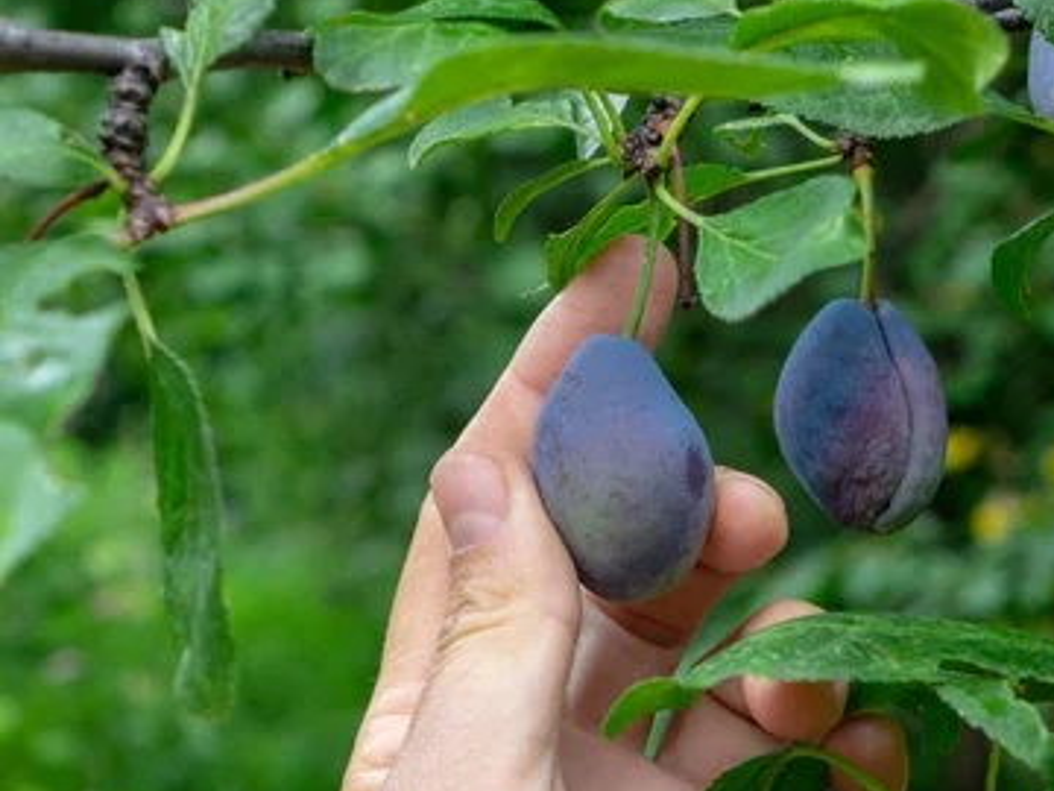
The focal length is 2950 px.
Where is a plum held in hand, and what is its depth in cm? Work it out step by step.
Location: (625, 470)
Edges: (595, 338), (648, 599)
Span in the image = √((648 − 595)² + (599 − 338)²) = 266 px
True span ≈ 4.6 cm
Distance = focal length × true span ÷ span in the image = 2950 × 4.6 ÷ 266 = 51.0 cm
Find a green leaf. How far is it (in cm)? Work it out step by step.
Location: (595, 74)
Edges: (332, 145), (912, 68)
Span in the image = √((912 − 332)² + (145 − 68)²) = 585 px
True span ≈ 7.6 cm
Distance = focal length × true span ÷ span in the image = 2950 × 7.6 ÷ 585 = 38.3 cm
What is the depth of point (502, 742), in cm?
56.1
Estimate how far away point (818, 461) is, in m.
0.525
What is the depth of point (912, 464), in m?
0.519
